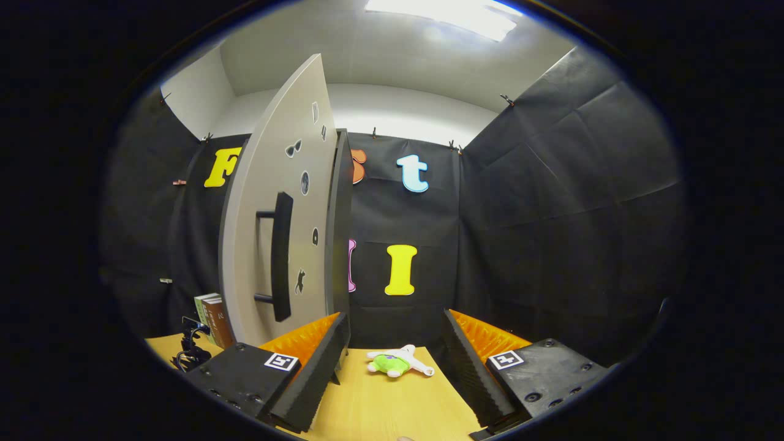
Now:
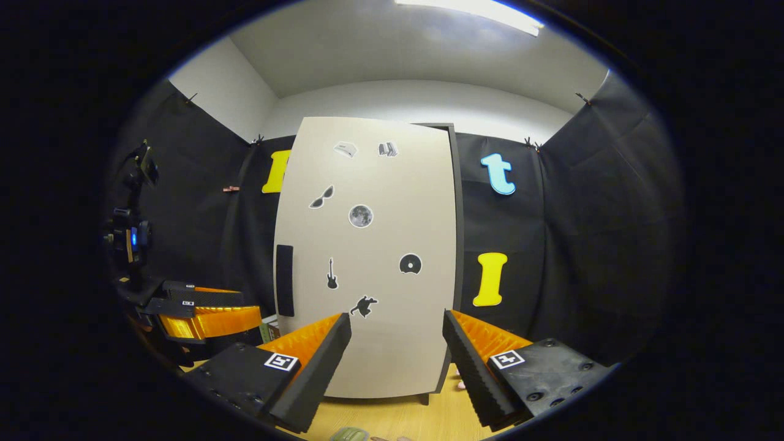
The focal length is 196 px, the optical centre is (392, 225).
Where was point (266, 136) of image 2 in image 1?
[215, 135]
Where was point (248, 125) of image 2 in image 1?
[201, 124]
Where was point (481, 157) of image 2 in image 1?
[398, 157]
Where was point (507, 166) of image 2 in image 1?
[423, 167]
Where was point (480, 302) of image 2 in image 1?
[392, 291]
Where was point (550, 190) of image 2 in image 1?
[465, 188]
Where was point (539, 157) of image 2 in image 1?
[460, 159]
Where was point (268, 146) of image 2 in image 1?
[215, 143]
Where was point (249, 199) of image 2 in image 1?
[193, 192]
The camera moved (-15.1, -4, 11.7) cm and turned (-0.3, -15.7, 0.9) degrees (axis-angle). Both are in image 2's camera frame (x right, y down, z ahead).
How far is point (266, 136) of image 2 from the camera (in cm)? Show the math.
In image 1: (215, 135)
Lens distortion: too large to triangulate
Depth by eye ~ 134.0 cm
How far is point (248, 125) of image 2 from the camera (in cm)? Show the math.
In image 1: (201, 124)
Lens distortion: too large to triangulate
Depth by eye ~ 114.0 cm
